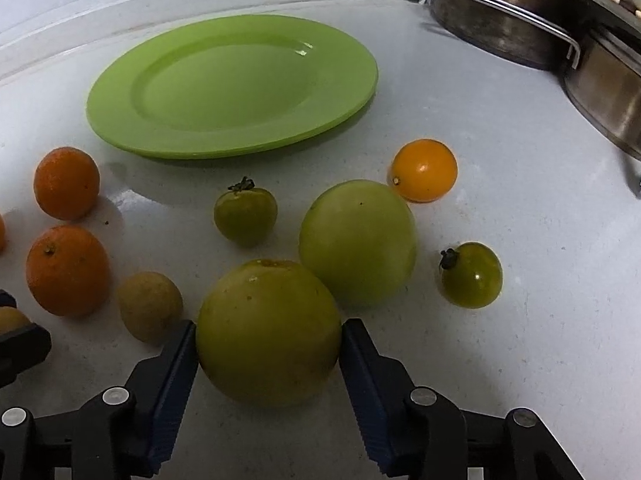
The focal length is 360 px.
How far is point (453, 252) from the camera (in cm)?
13.9
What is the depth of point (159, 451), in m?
0.069
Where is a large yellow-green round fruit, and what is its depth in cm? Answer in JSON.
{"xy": [268, 328], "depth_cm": 9.8}
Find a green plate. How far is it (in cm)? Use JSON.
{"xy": [239, 85], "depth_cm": 26.1}
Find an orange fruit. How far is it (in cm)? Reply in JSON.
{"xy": [66, 182], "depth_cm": 16.9}
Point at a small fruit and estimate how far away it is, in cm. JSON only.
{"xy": [425, 169], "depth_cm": 16.7}
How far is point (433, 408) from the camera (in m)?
0.069
